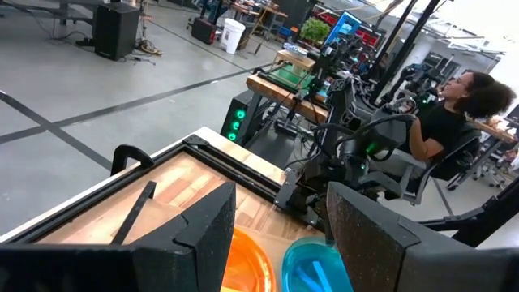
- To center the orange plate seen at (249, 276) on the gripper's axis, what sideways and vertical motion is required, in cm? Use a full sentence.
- You point straight at the orange plate seen at (249, 276) after moving 2.6 centimeters to the left and 22.0 centimeters down.
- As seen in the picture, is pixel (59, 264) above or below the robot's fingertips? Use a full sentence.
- In the picture, pixel (59, 264) is below the robot's fingertips.
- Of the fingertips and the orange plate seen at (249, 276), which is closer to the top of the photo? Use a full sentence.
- The fingertips are closer to the top edge than the orange plate seen at (249, 276).
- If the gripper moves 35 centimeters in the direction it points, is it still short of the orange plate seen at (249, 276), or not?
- nope
